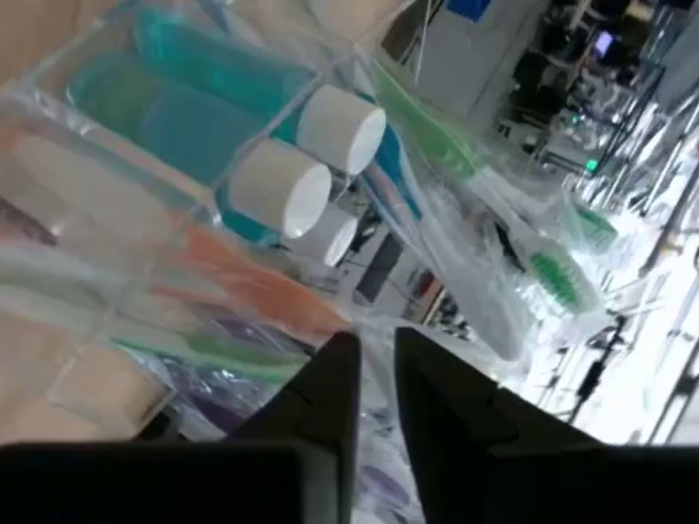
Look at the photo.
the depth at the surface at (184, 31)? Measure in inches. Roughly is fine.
6 in
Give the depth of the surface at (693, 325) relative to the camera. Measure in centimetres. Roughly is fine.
275 cm
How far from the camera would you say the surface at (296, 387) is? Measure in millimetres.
73 mm
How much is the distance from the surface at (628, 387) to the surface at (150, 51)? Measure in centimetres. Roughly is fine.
324 cm
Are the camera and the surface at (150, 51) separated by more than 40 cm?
no
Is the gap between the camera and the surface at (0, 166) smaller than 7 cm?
no
